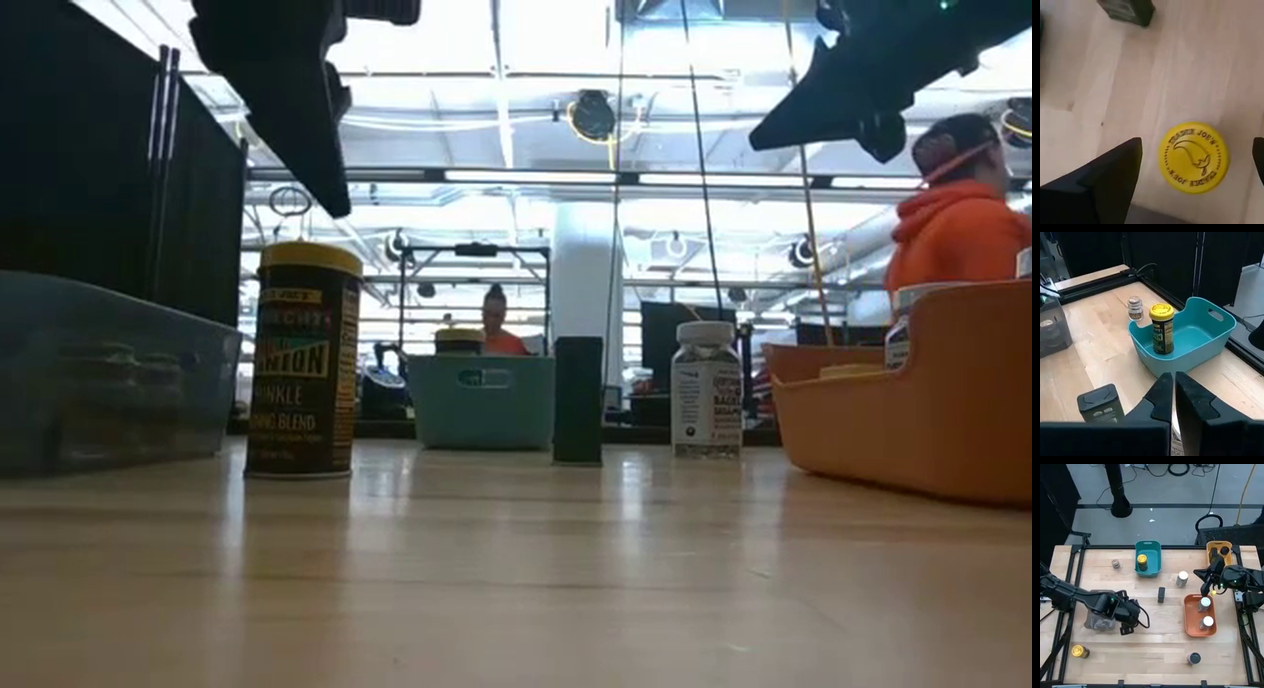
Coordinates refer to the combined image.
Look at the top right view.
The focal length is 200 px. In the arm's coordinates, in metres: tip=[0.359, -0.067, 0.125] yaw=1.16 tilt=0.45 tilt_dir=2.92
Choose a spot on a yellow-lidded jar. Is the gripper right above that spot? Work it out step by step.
Yellow-lidded jar: pixel (1194, 155)
Where the gripper would land: (1195, 146)
Gap right in the image ≈ -0.001 m
Gap up in the image ≈ -0.006 m
Image right, in the arm's axes = (cos(yaw), sin(yaw)) = (cos(1.16), sin(1.16)) = (0.399, 0.917)
Image up, in the arm's axes = (-sin(yaw), cos(yaw)) = (-0.917, 0.399)
Move = gap right * image right + gap up * image up = -0.001 * (0.399, 0.917) + (-0.006) * (-0.917, 0.399) = (0.005, -0.003) m
Goal = tip + move = (0.359, -0.067) + (0.005, -0.003) = (0.364, -0.070) m
Distance to move = sqrt(0.005^2 + (-0.003)^2) = 0.006 m
Lined up (within 0.02 m)? 0.006 < 0.02, so yes
